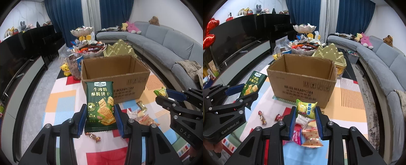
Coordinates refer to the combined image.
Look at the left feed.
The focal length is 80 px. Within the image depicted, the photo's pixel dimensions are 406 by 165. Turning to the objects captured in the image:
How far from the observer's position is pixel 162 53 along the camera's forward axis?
72.1 cm

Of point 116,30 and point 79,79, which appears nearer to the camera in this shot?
point 79,79

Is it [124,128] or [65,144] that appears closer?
[65,144]

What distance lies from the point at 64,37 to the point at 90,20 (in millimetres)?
1020

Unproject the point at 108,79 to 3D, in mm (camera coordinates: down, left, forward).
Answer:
(-19, -21, 218)

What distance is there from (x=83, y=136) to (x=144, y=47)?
4.639 feet

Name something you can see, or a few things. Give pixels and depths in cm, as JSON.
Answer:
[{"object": "colourful patterned play mat", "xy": [61, 101], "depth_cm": 35.5}]

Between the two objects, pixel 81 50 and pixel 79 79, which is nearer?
pixel 79 79

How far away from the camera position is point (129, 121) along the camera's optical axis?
0.246ft

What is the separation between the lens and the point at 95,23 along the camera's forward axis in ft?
6.279

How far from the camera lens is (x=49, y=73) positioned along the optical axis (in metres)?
1.354

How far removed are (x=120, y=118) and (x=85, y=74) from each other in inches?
10.19

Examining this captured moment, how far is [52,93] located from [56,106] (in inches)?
4.19

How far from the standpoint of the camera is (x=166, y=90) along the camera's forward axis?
12.2 cm

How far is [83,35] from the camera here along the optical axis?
1.669 feet

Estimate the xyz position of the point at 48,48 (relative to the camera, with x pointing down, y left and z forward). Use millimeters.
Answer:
(-929, 1307, 1443)

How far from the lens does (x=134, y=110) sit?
29.1 centimetres

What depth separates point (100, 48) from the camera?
51.1cm
